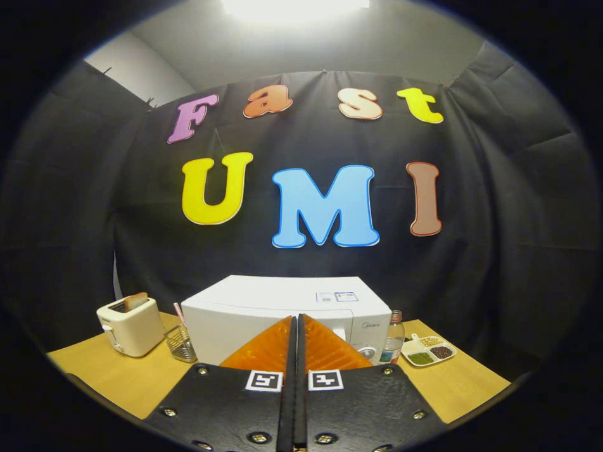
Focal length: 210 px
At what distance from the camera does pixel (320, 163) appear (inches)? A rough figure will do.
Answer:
Somewhere near 27 in.
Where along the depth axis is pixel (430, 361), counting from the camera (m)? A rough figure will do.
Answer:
About 0.34 m from the camera.
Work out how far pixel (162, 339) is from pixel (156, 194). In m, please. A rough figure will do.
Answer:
0.66 m
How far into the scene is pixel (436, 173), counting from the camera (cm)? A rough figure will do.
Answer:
Estimated at 63 cm.
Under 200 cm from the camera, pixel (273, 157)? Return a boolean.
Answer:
True
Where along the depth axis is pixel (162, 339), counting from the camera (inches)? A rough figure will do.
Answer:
That's 18 in.
